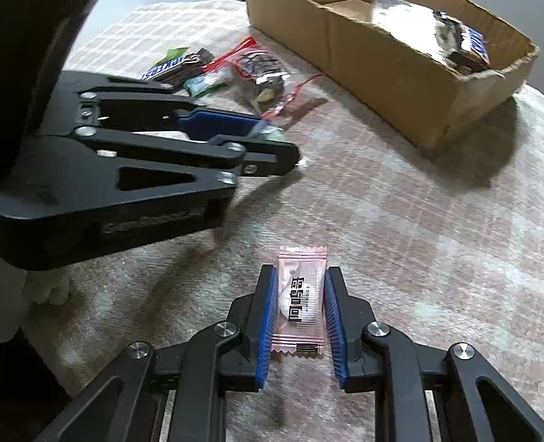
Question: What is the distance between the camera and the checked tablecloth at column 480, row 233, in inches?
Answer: Around 5.1 in.

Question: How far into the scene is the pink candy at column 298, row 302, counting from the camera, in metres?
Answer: Somewhere near 0.117 m.

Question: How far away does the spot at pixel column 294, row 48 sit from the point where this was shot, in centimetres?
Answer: Maybe 22.0 cm.

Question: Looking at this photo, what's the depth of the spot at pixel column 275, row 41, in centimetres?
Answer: 23.9 cm, roughly.

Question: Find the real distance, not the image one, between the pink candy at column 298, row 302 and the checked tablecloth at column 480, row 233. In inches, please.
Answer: Close to 4.3 in.

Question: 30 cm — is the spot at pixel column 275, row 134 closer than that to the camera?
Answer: Yes

